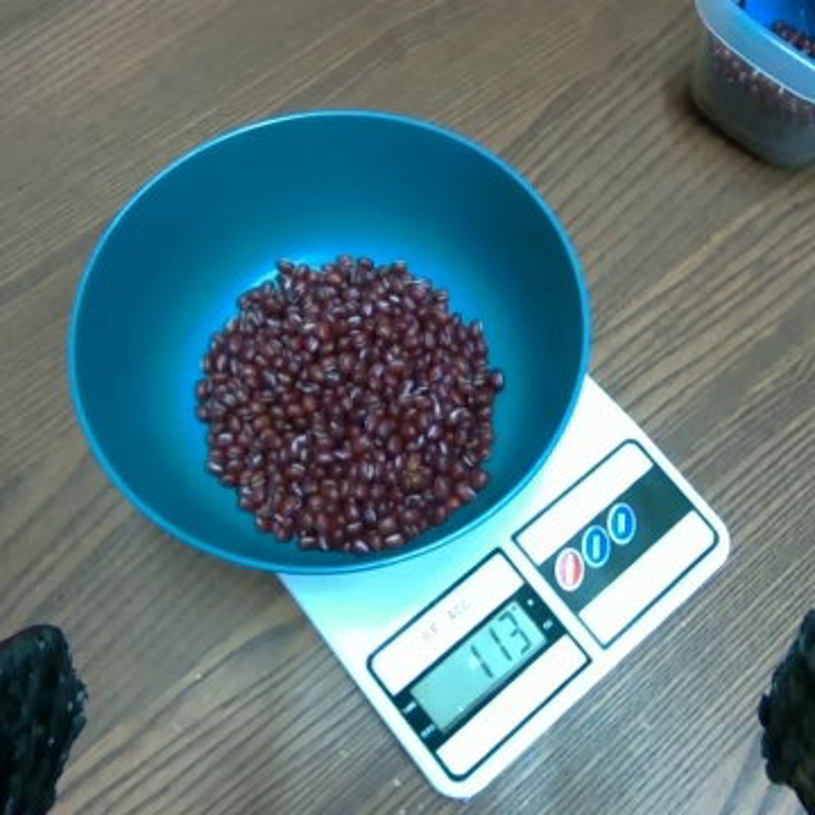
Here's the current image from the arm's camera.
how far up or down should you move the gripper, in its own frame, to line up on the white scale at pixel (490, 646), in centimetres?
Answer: 13 cm down
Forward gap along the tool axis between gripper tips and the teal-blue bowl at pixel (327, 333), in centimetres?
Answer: 20 cm
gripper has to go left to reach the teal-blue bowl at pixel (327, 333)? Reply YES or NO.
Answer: YES
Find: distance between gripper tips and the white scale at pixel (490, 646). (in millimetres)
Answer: 191 mm
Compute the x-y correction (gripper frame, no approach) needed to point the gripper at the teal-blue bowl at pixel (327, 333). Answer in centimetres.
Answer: 4 cm to the left; 3 cm down
